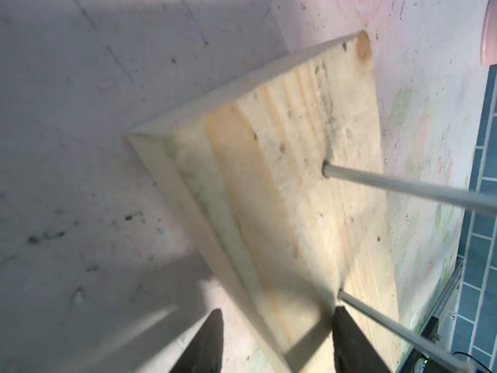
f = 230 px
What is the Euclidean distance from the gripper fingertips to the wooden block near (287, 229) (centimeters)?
4.5 cm.

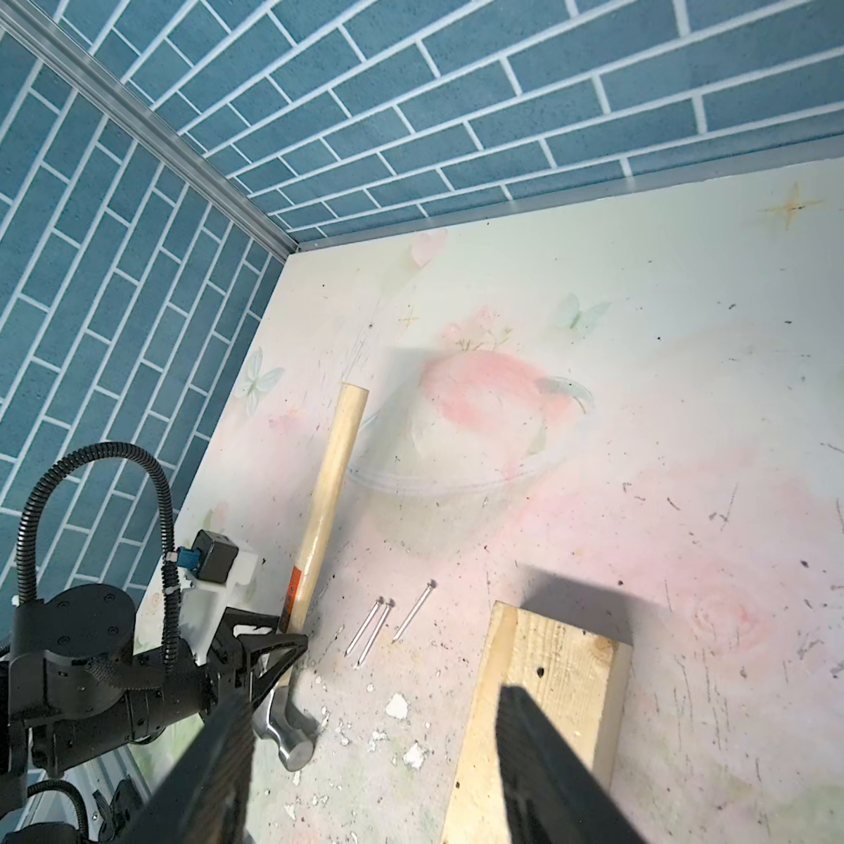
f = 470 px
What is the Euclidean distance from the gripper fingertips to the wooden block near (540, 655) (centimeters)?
24.6 cm.

